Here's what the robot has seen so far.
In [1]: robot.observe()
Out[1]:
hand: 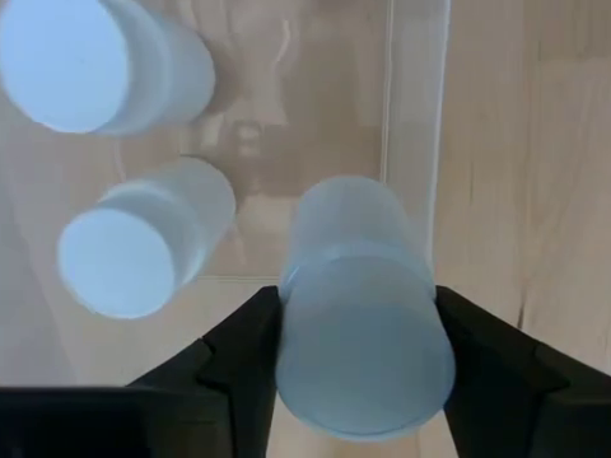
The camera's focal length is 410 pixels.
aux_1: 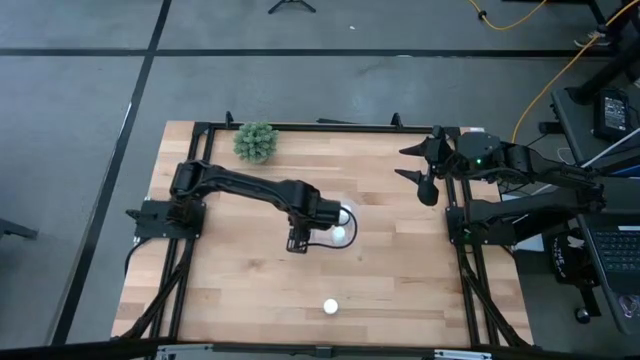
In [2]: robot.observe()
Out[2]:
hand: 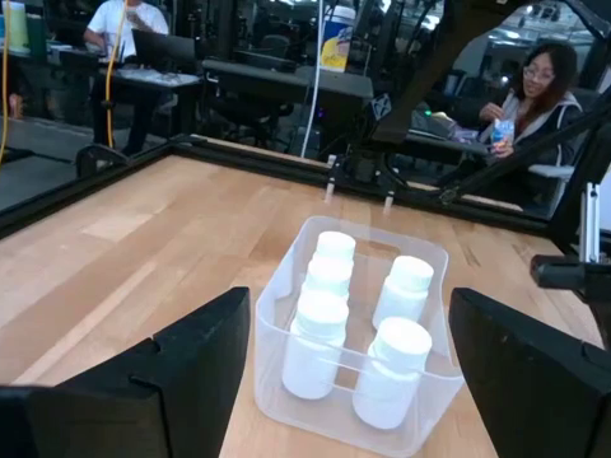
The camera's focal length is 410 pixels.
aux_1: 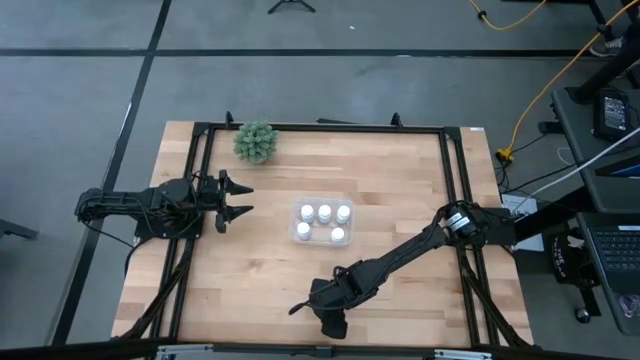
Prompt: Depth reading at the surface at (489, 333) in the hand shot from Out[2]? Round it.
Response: 0.09 metres.

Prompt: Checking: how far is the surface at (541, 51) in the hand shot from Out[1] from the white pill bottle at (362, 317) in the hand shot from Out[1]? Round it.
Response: 0.14 metres.

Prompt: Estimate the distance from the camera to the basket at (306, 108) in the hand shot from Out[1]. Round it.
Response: 0.17 metres.

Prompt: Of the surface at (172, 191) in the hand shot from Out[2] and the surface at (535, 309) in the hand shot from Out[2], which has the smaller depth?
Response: The surface at (535, 309) in the hand shot from Out[2].

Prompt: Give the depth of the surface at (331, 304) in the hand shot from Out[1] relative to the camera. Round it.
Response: 0.08 metres.

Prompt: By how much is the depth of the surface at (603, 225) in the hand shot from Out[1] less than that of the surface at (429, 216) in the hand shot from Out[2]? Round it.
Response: 0.55 metres.

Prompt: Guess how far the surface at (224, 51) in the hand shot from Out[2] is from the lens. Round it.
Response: 1.17 metres.

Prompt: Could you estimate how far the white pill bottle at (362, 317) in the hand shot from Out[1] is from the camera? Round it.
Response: 0.08 metres.

